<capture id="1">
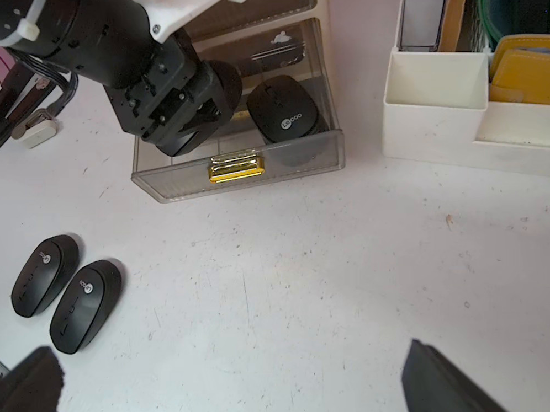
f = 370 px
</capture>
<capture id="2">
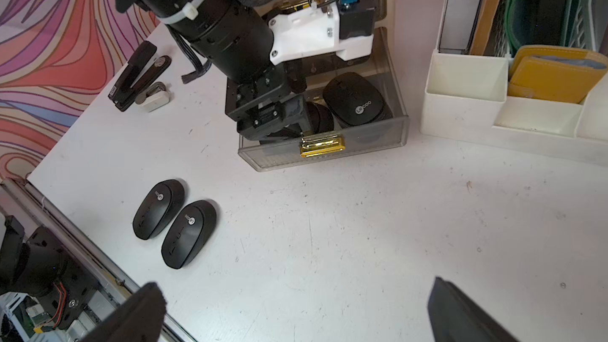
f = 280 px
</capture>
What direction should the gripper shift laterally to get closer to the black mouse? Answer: Left.
